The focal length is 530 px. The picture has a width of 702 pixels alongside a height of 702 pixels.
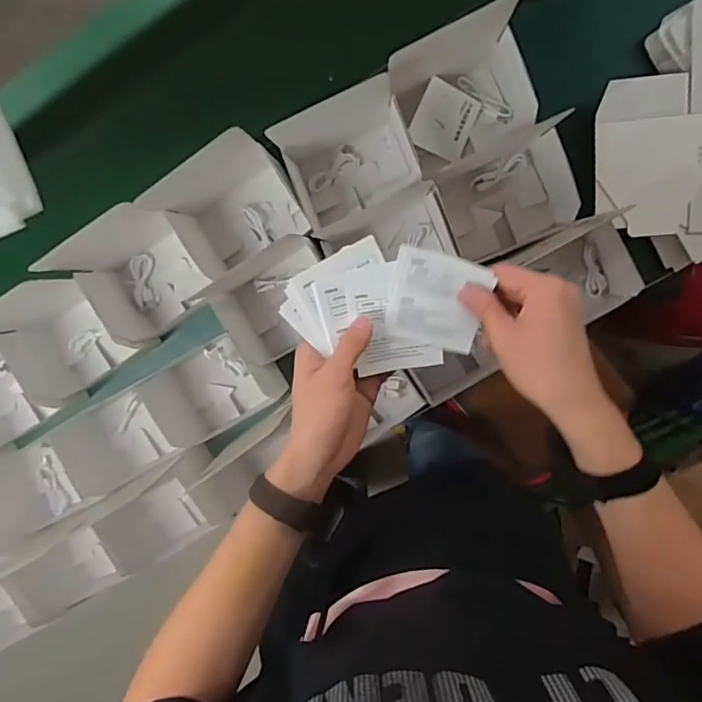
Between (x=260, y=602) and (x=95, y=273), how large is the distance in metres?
0.510

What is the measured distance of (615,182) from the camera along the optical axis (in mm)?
678

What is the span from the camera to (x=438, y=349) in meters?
0.472

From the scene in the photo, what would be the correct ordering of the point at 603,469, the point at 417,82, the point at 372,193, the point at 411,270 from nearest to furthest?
the point at 603,469, the point at 411,270, the point at 417,82, the point at 372,193

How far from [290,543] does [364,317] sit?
201 mm

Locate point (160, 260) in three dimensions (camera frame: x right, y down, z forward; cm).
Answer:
(-27.9, -13.3, 77.4)

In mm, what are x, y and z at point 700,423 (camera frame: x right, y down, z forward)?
(743, 155, 1125)

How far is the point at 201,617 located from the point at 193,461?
35.0 cm

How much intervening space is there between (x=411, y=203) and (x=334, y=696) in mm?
588

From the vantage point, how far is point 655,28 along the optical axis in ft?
2.204

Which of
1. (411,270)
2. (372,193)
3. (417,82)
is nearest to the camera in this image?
(411,270)

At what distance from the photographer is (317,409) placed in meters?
0.428

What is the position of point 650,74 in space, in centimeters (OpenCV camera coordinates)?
(38.1, -35.2, 67.3)

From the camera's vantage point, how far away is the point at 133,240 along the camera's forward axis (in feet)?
2.463

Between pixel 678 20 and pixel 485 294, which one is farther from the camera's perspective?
pixel 678 20

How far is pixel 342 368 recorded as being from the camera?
432 mm

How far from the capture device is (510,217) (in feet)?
2.344

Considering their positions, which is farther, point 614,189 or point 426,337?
point 614,189

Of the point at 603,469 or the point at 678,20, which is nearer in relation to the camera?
the point at 603,469

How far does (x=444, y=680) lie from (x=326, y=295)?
28.9 centimetres

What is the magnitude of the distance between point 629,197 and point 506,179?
15.4 cm

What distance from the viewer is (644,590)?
1.393 ft

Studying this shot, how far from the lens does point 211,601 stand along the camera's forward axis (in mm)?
424
